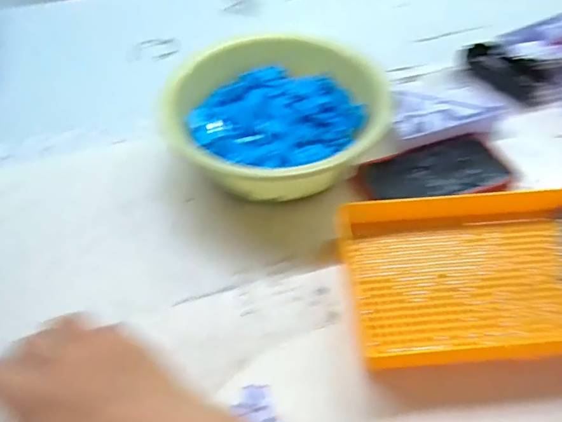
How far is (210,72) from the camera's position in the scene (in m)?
0.51

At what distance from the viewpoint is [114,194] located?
49.5 cm

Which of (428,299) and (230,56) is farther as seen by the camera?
(230,56)

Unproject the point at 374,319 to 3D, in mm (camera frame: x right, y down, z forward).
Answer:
(78, 91, 377)

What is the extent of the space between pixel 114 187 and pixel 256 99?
18.9 cm

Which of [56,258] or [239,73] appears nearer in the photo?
[56,258]

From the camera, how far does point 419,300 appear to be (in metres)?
0.39

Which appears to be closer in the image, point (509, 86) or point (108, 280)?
point (108, 280)

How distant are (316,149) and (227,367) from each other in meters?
0.25

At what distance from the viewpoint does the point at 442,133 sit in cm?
49.8

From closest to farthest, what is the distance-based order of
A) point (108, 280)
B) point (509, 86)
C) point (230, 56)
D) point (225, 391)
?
point (225, 391)
point (108, 280)
point (230, 56)
point (509, 86)

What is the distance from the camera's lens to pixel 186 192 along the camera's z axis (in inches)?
18.67

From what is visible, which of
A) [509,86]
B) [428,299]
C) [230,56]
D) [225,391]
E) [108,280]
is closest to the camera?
[225,391]

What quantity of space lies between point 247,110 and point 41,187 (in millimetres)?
246

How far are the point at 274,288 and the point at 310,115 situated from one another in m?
0.21

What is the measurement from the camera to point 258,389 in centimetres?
32.9

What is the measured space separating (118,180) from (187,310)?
190mm

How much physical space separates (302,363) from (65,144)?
0.39 metres

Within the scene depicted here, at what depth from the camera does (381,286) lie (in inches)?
15.78

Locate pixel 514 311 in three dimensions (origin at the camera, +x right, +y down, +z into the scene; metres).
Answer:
(0.195, 0.083, 0.376)

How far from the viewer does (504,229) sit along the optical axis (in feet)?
1.41

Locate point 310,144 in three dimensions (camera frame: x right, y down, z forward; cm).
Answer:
(3.3, -7.4, 50.2)

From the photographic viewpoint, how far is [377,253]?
1.392 feet
